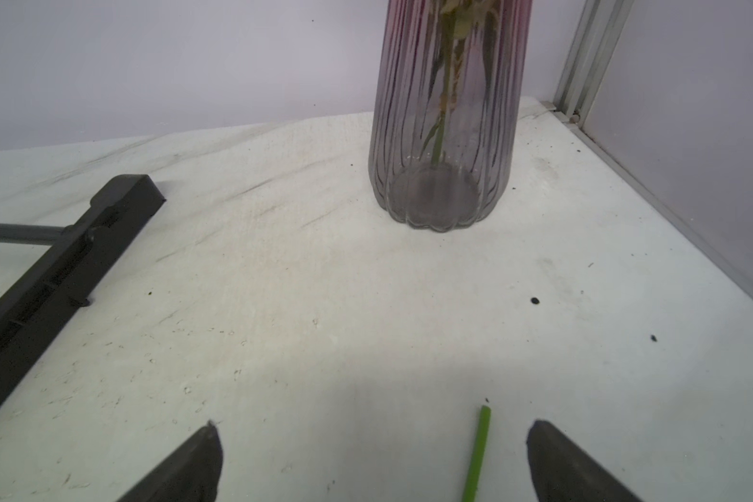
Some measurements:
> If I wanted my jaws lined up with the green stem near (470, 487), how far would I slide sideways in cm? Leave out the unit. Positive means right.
+4.1
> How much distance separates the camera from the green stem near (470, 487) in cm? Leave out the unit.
13.6
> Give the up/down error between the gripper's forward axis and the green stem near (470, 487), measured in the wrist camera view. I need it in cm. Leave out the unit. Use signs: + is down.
+5.4
